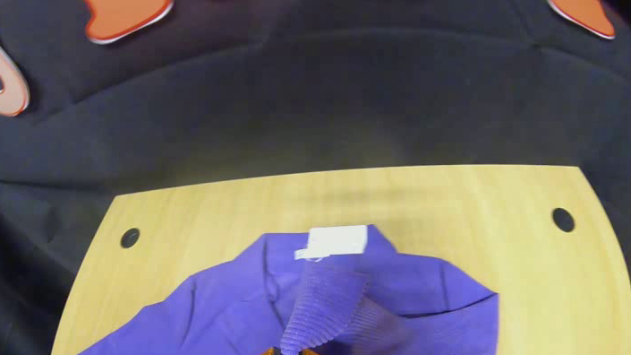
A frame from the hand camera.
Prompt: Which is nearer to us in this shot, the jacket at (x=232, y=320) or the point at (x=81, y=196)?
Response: jacket at (x=232, y=320)

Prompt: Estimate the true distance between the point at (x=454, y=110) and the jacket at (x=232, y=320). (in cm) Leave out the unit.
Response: 45.3

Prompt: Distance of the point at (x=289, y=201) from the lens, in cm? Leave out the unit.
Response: 50.1

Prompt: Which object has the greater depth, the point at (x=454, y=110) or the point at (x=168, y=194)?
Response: point at (x=168, y=194)

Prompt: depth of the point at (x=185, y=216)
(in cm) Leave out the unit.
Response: 51.4

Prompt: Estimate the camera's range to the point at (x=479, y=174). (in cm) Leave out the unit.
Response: 49.0

